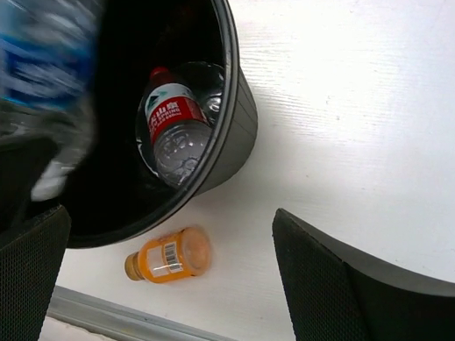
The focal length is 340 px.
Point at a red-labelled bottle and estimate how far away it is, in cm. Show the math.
Position in the image: (177, 123)
Edge pixels: (149, 131), (205, 119)
Span in the image = √((205 − 149)² + (131 − 119)²) = 57 px
Real span ≈ 5.6 cm
Depth = focal length × real span / span in the image = 340 × 5.6 / 57 = 33.4 cm
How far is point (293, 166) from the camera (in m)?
0.439
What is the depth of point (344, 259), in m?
0.089
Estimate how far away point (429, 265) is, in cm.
38.7
